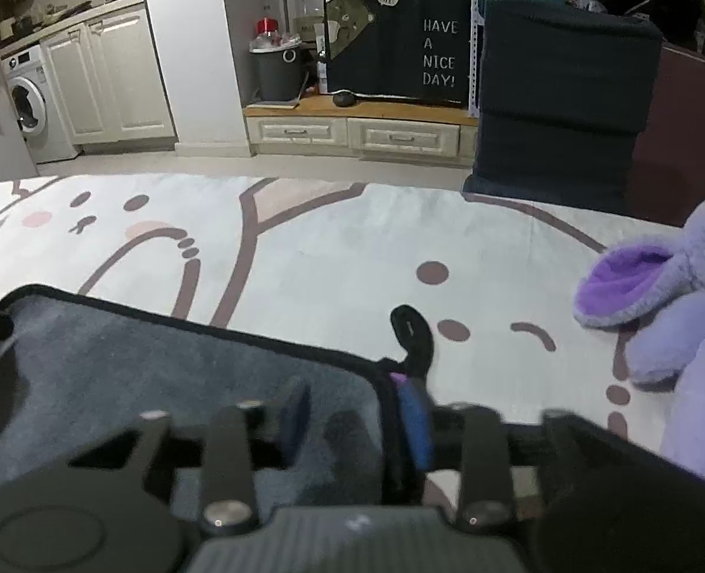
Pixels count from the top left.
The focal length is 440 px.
The 3D distance between the spot at x=80, y=327 and the spot at x=130, y=292 comes to 1.7 inches.
The distance between the lens and the spot at x=80, y=327 is 9.2 inches.
Out of the spot at x=221, y=34 and the spot at x=678, y=272, closest to the camera is the spot at x=678, y=272.
Of the spot at x=583, y=68 and the spot at x=222, y=188, the more distant from the viewpoint is the spot at x=583, y=68.
